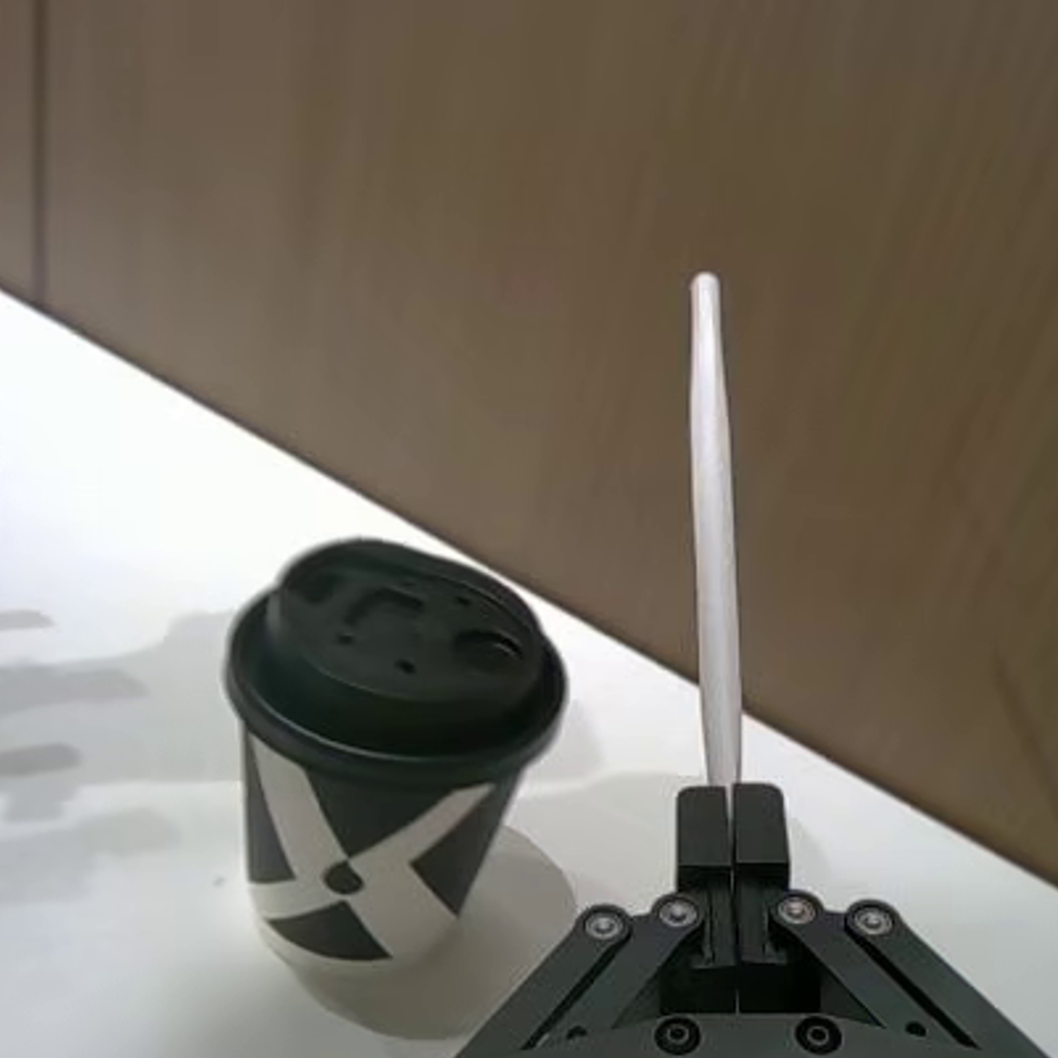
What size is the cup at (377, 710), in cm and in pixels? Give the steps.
True size ≈ 11.2 cm
Opposite edges: (263, 924), (455, 566)
Apparent size = √((455 − 263)² + (924 − 566)²) = 406 px
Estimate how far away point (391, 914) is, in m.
0.28
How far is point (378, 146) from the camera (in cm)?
46.4
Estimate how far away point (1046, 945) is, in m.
0.39
